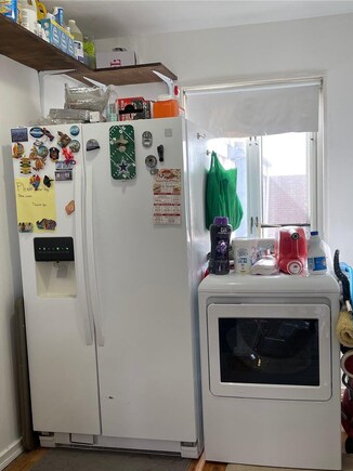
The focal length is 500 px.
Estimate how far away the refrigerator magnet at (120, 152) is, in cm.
243.9
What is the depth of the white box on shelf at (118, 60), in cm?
316.2
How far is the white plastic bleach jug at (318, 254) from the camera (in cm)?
246.7
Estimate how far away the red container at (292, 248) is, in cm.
251.2
